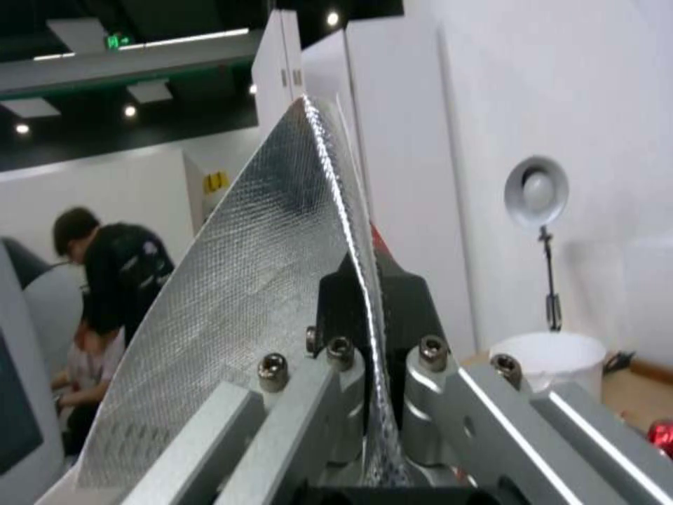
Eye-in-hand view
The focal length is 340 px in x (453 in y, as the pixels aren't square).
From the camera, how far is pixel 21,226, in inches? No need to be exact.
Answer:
104 inches.
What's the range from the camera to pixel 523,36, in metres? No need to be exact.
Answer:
1.01 metres.
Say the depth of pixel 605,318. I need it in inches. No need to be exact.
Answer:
35 inches.
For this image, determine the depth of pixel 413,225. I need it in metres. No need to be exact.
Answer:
1.40 metres.
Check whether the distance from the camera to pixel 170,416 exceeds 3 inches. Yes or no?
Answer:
Yes.
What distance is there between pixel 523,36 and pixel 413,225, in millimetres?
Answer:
613 millimetres.
